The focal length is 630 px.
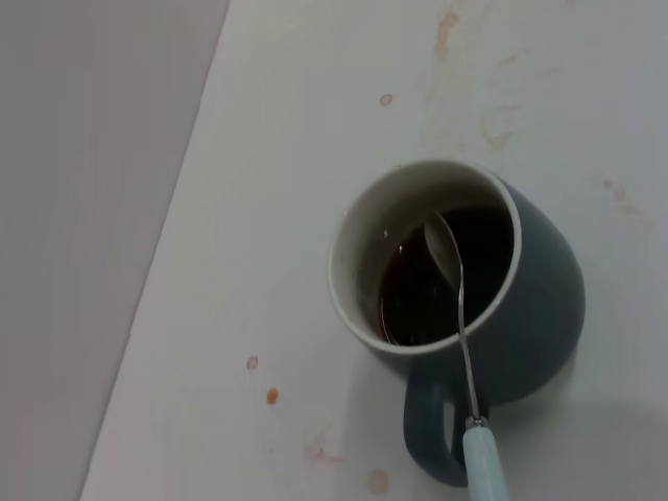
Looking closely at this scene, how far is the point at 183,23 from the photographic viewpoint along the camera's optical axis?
0.478 metres

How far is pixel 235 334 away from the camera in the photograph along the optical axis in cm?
39.0

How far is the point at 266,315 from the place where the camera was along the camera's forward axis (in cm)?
38.2

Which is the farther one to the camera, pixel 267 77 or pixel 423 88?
pixel 267 77

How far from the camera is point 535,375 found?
26.0cm

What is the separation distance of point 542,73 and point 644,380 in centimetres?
16.7

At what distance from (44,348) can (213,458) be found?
124 mm

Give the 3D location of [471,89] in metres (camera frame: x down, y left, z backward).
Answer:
(-0.093, -0.081, -0.361)

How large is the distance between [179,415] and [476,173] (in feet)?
0.798

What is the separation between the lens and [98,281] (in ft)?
1.375

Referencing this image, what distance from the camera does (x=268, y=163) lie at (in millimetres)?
429

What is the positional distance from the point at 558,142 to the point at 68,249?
29.3 cm

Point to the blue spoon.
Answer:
[459,314]

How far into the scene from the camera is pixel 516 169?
328 mm

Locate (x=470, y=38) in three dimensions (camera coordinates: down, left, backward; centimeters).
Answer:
(-12.6, -8.4, -37.5)

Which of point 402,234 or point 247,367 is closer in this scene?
point 402,234

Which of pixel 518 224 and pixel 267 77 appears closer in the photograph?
pixel 518 224

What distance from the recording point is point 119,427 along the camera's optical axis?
0.414 meters
